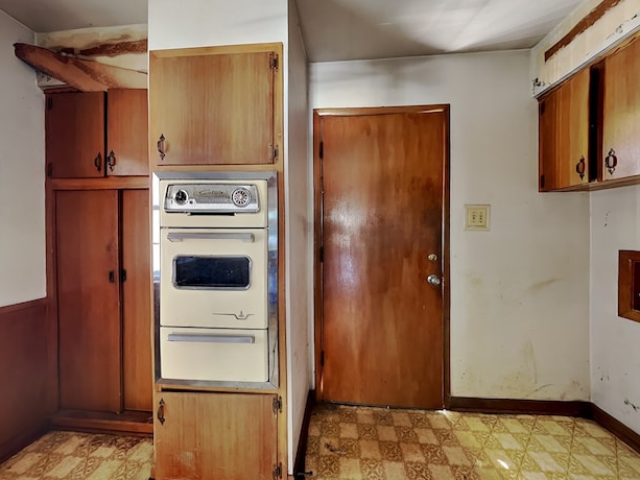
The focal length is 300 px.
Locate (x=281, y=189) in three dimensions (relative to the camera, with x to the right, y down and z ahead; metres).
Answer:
(-0.18, -0.24, 1.39)

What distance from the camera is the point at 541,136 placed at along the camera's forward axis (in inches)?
79.2

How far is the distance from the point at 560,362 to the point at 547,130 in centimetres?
157

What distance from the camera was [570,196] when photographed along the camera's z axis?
2014mm

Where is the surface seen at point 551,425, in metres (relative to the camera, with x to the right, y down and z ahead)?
(1.51, 1.21, 1.93)

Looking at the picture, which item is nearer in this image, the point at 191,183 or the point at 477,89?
the point at 191,183

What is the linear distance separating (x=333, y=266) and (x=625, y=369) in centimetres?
188

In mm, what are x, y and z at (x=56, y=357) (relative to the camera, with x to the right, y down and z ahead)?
(-1720, 769, 1935)

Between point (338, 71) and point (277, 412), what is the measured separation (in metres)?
2.20

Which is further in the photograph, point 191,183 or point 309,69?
point 309,69

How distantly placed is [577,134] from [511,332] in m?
1.31

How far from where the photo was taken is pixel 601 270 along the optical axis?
1.94m

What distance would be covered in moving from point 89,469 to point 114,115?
2039 millimetres

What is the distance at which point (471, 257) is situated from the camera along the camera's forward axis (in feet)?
6.86

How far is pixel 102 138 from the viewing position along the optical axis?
1.87m

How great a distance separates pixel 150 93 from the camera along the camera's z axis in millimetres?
1430

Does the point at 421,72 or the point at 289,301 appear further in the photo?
the point at 421,72

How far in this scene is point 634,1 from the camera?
1.34 meters

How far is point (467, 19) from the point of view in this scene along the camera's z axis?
1.71 m

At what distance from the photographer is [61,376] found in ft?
6.39

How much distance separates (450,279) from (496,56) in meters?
1.57
